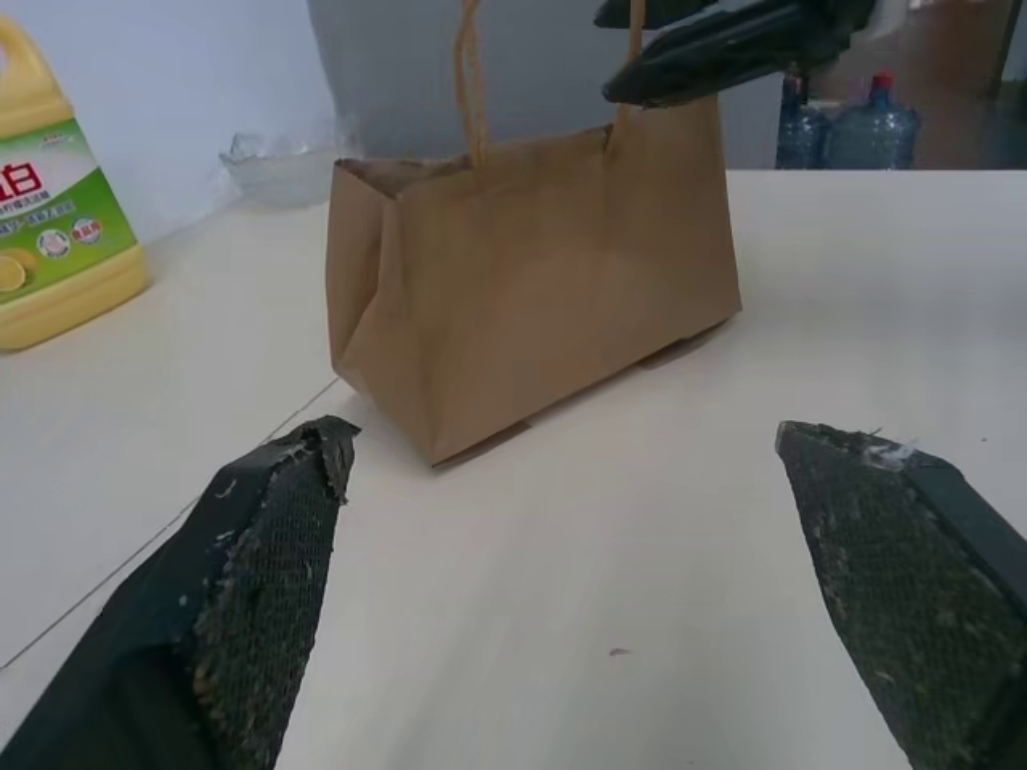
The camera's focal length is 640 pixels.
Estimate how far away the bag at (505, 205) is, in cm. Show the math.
Real size: about 20.7 cm
Endpoints: (328, 294), (715, 100)
Size in the image = sqrt((715 - 328)^2 + (294 - 100)^2) = 433 px
Distance = focal length * real size / size in the image = 640 * 20.7 / 433 = 30.6 cm
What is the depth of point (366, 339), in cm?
27.6
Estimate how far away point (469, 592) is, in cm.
25.3
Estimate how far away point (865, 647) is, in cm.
7.8
